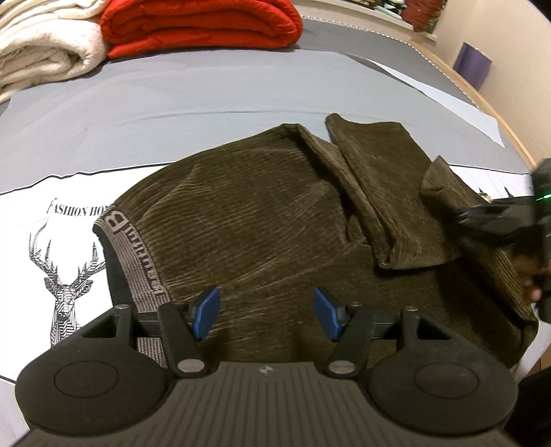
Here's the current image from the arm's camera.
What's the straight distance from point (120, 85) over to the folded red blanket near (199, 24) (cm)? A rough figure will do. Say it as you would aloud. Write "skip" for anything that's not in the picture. thirty centimetres
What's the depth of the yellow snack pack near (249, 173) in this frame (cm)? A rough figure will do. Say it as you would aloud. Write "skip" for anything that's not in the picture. skip
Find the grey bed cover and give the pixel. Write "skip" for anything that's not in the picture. (172, 92)
